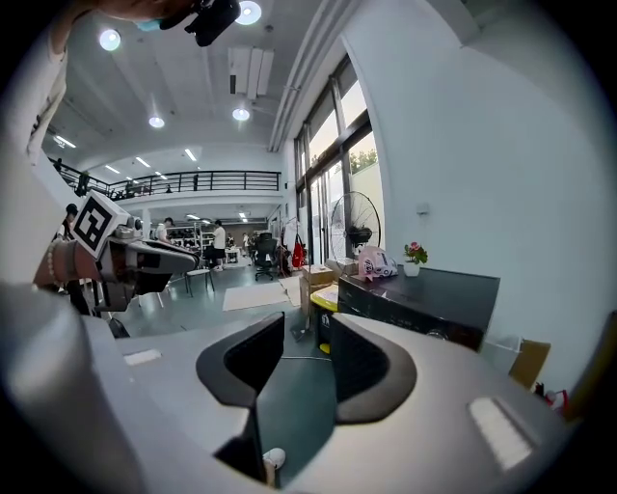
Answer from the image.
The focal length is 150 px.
- range the surface at <204, 288> to the surface at <273, 272>: 1.67 m
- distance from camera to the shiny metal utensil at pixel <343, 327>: Can't see any shiny metal utensil
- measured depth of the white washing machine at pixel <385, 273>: Not visible
- the machine at pixel <424, 295> depth estimate: 0.37 m
